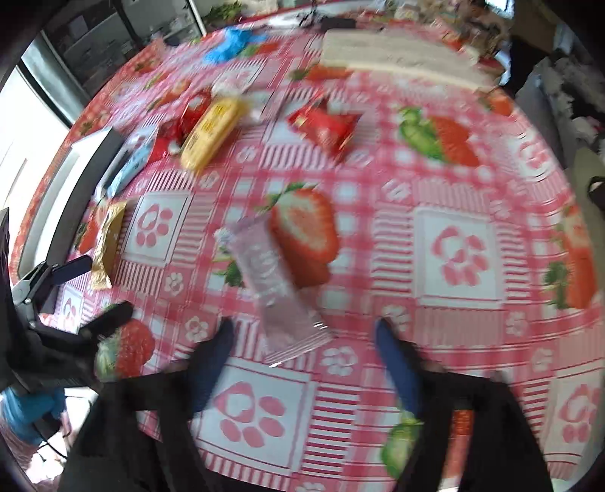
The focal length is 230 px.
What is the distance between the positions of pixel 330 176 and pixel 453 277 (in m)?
0.115

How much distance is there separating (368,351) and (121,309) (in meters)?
0.173

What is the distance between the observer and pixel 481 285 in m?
0.126

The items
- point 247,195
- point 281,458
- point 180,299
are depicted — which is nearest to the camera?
point 281,458

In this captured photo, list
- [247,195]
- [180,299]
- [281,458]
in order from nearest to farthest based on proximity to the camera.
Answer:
[281,458] → [180,299] → [247,195]

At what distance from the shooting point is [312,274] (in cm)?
14.6

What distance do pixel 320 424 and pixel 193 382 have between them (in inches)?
3.40

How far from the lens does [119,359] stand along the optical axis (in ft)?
0.456

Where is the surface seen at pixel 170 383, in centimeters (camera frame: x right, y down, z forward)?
(-4.5, 4.2, 6.1)

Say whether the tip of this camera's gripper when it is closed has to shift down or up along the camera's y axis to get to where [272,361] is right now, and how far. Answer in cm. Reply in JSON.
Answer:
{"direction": "down", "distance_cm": 2.5}

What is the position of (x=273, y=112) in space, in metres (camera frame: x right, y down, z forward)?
(-0.030, -0.138, 0.188)

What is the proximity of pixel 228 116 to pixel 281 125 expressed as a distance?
52mm

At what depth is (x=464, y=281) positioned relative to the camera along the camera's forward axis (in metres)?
0.129

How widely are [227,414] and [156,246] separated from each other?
14.3 cm

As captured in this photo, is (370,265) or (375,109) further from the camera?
(375,109)

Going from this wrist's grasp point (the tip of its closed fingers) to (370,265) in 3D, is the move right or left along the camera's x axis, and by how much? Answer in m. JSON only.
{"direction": "right", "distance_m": 0.040}

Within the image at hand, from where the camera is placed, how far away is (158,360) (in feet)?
0.449

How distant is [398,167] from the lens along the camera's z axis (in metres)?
0.164

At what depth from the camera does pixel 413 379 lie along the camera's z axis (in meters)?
0.067

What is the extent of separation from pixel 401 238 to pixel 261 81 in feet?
0.853

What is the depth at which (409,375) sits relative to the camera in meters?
0.070

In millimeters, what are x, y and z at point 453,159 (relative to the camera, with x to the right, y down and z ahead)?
(130, -87, 161)

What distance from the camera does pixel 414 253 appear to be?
0.141 meters

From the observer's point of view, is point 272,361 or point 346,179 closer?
point 272,361

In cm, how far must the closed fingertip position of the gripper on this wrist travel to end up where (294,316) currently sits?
0.8

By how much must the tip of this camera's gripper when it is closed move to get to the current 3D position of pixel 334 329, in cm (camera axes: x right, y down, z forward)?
(1.7, 0.5, 0.4)

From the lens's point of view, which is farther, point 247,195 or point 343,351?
point 247,195
